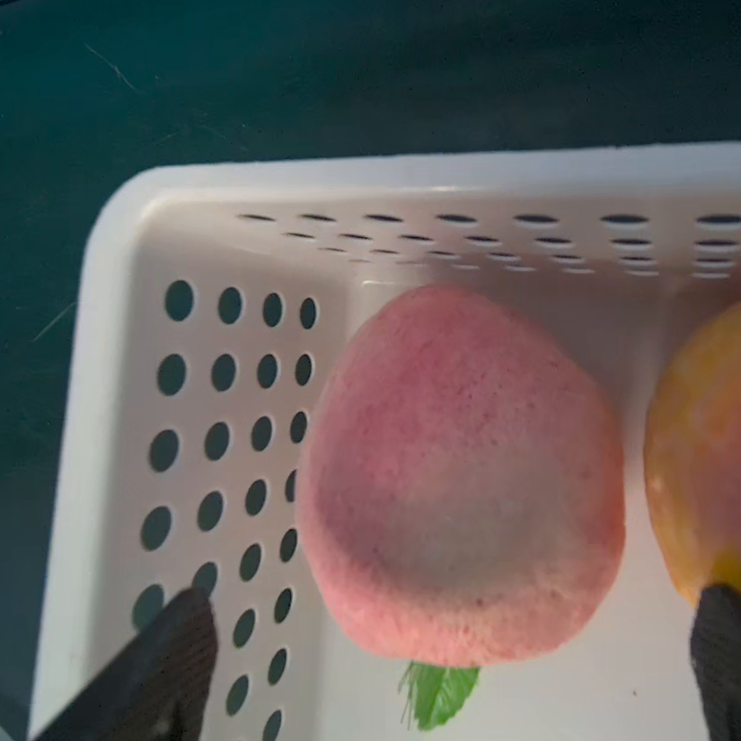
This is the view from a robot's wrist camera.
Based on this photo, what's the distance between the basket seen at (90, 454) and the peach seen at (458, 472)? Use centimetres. ~7.1 centimeters
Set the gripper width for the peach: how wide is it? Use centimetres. ~6.3 centimeters
